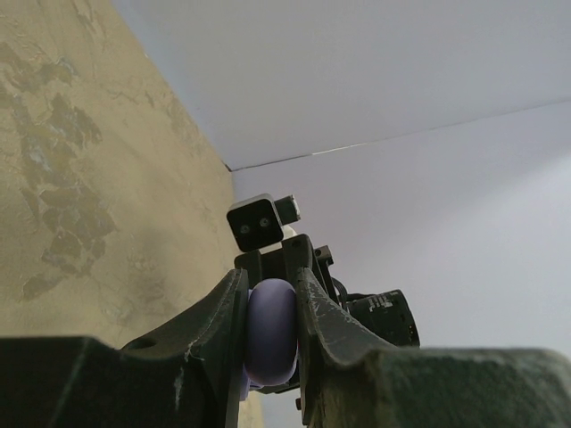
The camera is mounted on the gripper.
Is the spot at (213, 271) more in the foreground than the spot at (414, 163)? yep
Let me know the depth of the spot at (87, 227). 27.9 cm
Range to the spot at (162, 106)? 49.2 cm
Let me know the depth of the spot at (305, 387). 9.2 cm
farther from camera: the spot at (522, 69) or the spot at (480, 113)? the spot at (480, 113)
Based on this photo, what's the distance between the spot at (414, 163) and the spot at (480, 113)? 20.4 cm
